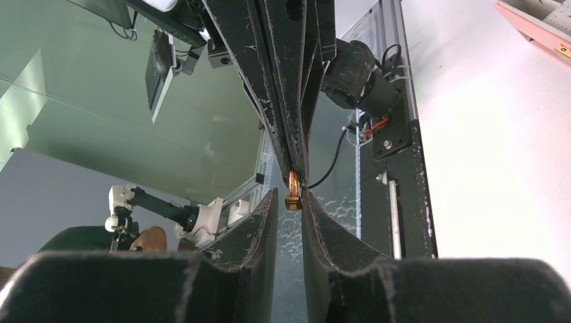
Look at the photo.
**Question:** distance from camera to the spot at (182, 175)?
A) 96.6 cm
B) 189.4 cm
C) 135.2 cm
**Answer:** B) 189.4 cm

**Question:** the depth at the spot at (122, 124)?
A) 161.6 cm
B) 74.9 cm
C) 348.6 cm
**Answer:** A) 161.6 cm

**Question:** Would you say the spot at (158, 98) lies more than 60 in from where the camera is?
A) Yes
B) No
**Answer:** B) No

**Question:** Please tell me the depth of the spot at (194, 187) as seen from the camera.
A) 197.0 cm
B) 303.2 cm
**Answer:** A) 197.0 cm

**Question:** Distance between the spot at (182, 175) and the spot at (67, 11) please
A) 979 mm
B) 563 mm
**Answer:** A) 979 mm

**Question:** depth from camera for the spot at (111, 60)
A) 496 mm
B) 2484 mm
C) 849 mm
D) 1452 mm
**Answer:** D) 1452 mm

